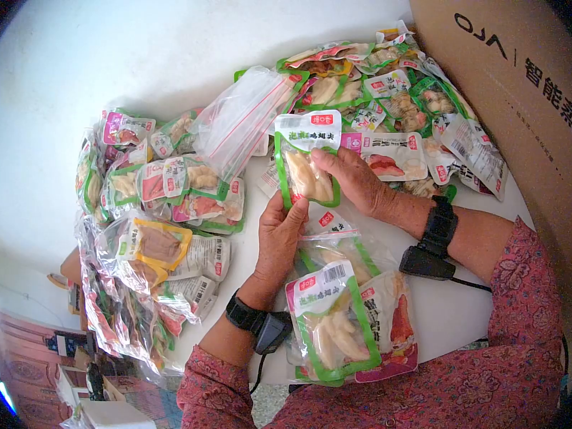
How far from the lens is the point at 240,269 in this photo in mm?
368

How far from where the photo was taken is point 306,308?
24.3 cm

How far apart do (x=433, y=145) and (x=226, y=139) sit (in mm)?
343

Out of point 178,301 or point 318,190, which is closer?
point 318,190

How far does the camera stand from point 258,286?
0.907 feet

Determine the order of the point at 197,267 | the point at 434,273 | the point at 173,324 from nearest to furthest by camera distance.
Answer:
1. the point at 434,273
2. the point at 197,267
3. the point at 173,324

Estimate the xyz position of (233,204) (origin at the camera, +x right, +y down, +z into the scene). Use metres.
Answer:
(-0.092, -0.018, 0.378)

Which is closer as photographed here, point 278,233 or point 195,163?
point 278,233

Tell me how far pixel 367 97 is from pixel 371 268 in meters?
0.266

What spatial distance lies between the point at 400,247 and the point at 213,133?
14.19 inches

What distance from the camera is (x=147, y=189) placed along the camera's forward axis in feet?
1.145

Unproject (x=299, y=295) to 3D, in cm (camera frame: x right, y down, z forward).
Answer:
(1.7, 10.0, 26.0)

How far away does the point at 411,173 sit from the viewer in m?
0.273

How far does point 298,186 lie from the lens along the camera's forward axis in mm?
281

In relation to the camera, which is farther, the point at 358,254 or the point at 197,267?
the point at 197,267

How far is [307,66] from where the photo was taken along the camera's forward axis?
35.5cm

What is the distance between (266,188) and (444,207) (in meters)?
0.288

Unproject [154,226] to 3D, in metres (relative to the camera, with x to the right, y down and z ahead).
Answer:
(-0.233, 0.020, 0.339)

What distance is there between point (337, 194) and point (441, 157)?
16.9 cm

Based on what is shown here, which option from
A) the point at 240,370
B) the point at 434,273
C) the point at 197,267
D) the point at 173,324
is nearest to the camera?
the point at 434,273

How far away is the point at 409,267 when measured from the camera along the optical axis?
234 millimetres

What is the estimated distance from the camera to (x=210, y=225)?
0.383m

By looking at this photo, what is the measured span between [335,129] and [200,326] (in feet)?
1.306
